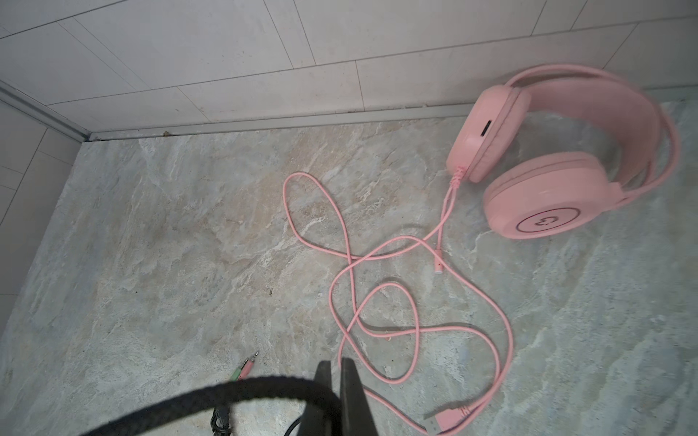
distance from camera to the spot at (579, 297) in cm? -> 26.9
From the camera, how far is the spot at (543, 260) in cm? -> 28.7
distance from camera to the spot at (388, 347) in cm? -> 30.6
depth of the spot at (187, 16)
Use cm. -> 32.7
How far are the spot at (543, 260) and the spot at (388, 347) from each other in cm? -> 20.7
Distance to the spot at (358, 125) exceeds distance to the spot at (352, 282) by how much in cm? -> 6.9
